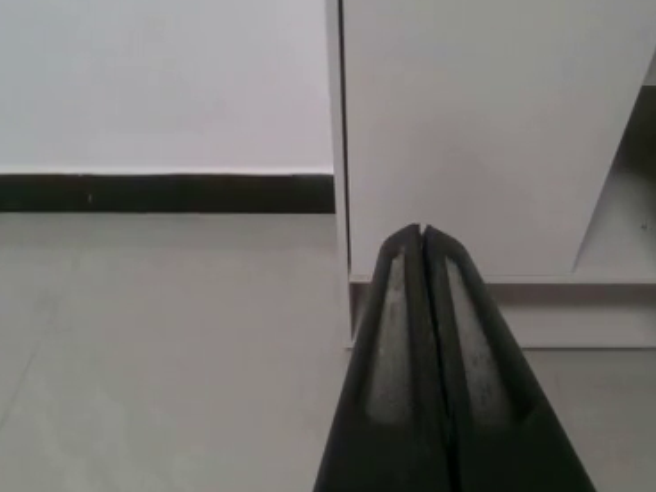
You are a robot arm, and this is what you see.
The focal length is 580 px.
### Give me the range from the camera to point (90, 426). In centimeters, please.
Approximately 61.0 centimeters.

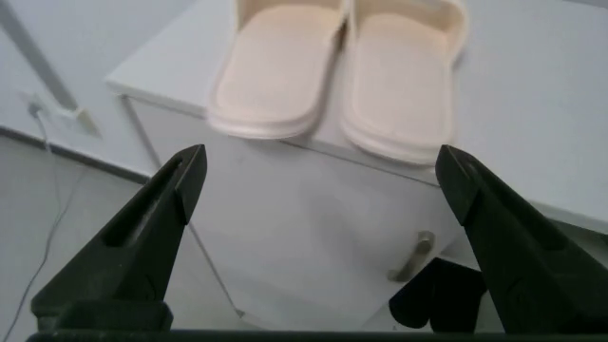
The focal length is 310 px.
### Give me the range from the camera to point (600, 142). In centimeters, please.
Approximately 22.3 centimeters.

